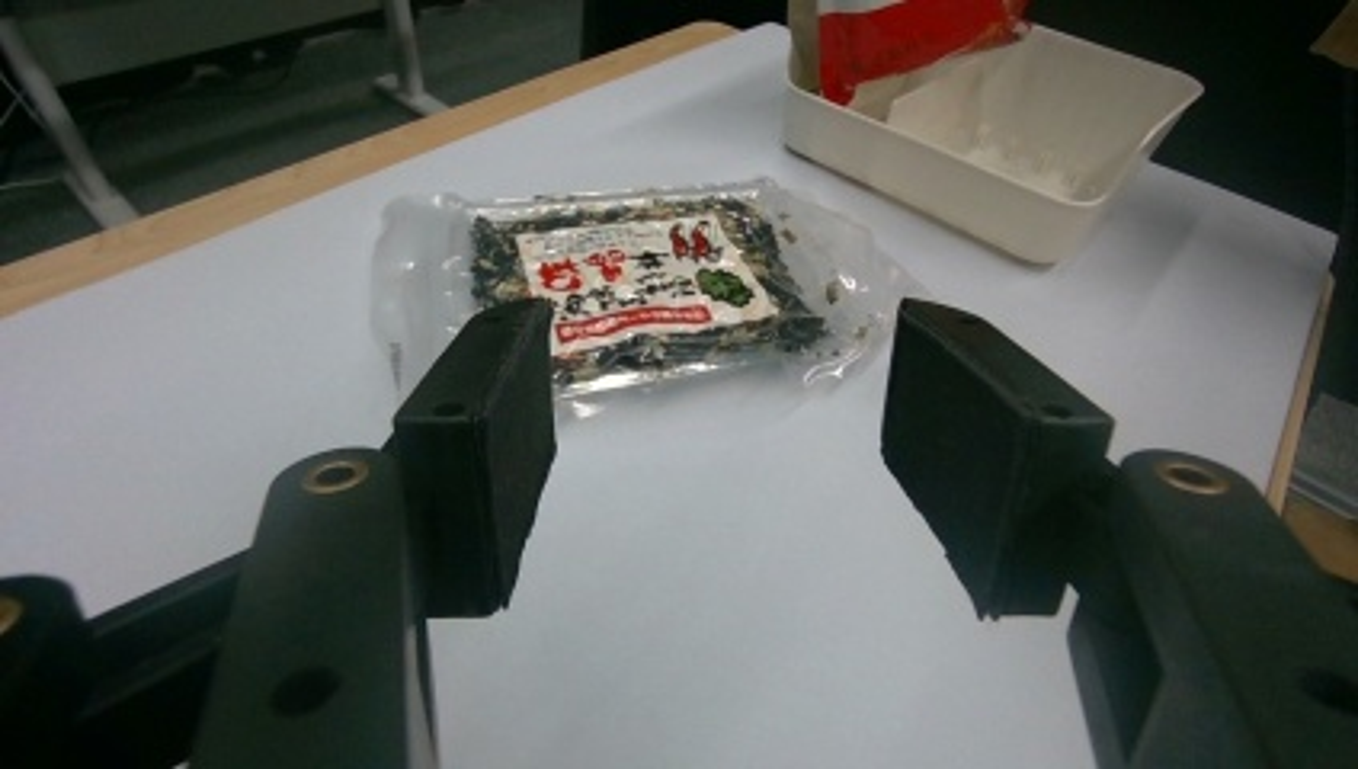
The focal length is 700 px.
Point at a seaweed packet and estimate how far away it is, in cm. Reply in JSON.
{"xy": [699, 280], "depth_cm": 37.0}
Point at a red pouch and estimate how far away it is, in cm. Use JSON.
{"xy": [885, 36], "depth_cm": 44.5}
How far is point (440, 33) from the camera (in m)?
2.22
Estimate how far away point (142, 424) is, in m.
0.29
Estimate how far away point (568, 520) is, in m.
0.28
